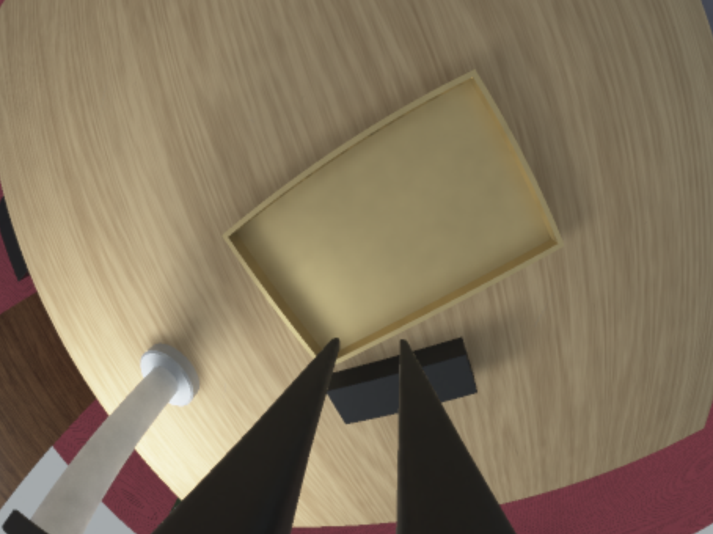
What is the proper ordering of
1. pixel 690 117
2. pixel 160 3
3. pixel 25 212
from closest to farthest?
pixel 690 117, pixel 160 3, pixel 25 212

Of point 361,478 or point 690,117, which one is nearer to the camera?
point 690,117

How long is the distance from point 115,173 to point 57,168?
0.443ft

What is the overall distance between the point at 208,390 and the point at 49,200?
366 mm

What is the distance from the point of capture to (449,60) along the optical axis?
25.2 centimetres

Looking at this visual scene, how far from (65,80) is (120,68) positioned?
120 mm

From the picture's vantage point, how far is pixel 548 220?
0.262 meters

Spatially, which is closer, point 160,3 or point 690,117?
point 690,117

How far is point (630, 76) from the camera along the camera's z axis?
219 millimetres

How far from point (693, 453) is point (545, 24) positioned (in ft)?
9.437

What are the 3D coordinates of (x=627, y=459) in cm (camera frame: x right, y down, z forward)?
(41.3, 29.4, 35.9)

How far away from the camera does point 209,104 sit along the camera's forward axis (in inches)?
11.61

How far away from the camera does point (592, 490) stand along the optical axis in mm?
1538

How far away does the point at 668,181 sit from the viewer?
0.790 feet

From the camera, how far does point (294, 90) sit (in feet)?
0.921

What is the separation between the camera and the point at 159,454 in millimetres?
503

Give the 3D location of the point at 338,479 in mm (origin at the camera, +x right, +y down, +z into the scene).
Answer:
(-34, 306, 438)
